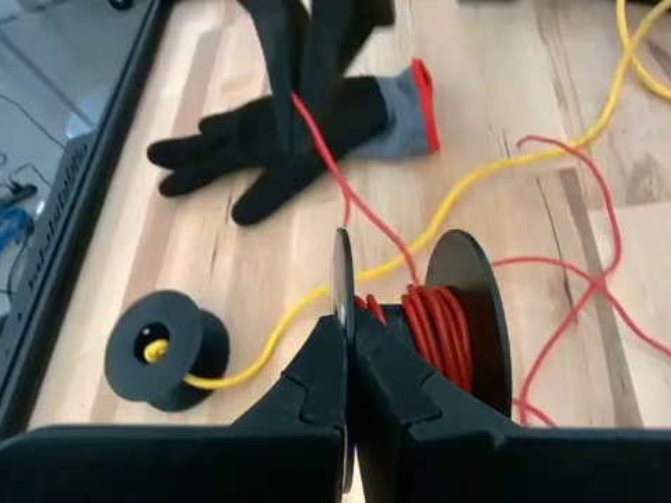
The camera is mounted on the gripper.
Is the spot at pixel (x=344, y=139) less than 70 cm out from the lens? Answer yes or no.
yes
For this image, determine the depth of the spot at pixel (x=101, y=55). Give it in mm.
2072 mm.
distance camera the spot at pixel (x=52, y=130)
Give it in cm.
About 187.7 cm from the camera.
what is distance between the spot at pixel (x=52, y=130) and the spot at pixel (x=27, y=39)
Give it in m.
Just about 0.997 m.
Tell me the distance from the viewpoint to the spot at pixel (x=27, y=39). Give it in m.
Its depth is about 2.421 m.
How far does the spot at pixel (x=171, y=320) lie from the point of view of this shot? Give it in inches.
Roughly 10.3 in.
